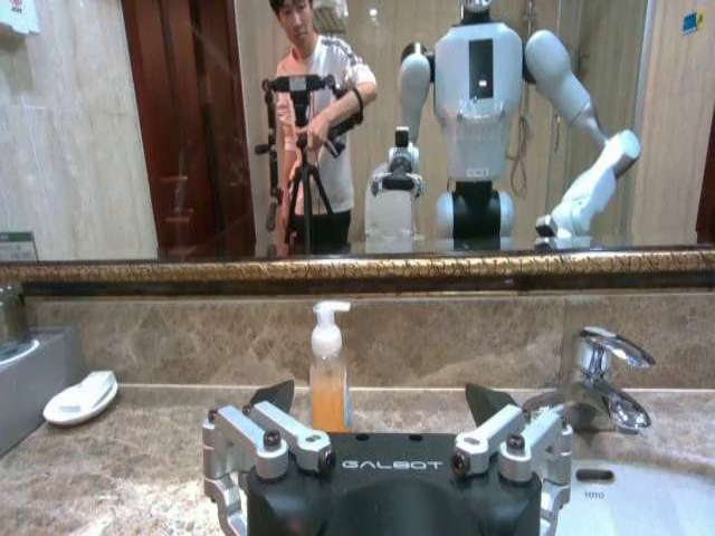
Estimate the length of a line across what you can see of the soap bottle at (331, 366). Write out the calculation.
True size ≈ 4.7 cm
Edge pixels: (311, 366), (345, 366)
Size in pixels = 345 − 311 = 34 px
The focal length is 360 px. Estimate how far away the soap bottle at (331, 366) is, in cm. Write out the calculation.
Depth = focal length × true size ÷ size in pixels = 360 × 4.7 ÷ 34 = 49.8 cm
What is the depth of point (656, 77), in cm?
187.9
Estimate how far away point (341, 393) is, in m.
0.485
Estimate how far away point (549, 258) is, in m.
0.539
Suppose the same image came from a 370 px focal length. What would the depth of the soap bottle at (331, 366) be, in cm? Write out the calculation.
Depth = focal length × true size ÷ size in pixels = 370 × 4.7 ÷ 34 = 51.1 cm
